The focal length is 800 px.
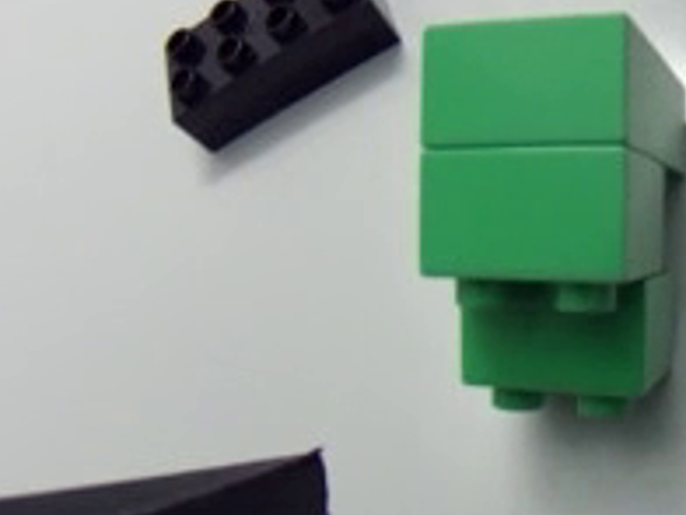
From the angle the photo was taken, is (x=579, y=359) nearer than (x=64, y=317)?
Yes

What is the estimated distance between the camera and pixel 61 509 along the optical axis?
2.87 inches

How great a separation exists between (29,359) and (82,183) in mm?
58

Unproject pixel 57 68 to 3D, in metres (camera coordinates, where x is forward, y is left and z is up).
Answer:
(0.291, 0.114, 0.071)

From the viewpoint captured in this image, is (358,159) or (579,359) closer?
(579,359)

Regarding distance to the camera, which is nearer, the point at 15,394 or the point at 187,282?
the point at 187,282

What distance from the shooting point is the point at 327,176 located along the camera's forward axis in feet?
0.66

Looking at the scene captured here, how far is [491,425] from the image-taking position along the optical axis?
15.7cm

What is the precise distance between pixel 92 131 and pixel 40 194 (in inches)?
1.15

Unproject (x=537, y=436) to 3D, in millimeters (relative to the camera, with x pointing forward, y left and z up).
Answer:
(151, -38, -35)

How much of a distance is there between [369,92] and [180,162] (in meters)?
0.06

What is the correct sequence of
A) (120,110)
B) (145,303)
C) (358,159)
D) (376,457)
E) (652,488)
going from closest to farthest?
(652,488), (376,457), (358,159), (145,303), (120,110)

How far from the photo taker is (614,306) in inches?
4.33

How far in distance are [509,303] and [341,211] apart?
0.257ft

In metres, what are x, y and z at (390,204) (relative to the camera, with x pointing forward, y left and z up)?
(0.189, -0.011, 0.012)

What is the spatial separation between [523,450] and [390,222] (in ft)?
0.21

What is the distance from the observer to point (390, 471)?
16.5cm

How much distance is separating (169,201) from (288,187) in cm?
4.3

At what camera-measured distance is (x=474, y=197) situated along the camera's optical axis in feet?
0.37

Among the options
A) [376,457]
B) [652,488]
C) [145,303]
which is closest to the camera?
[652,488]

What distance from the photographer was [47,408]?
0.23 metres

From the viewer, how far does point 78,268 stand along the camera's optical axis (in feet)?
0.79

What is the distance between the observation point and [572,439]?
0.15 m
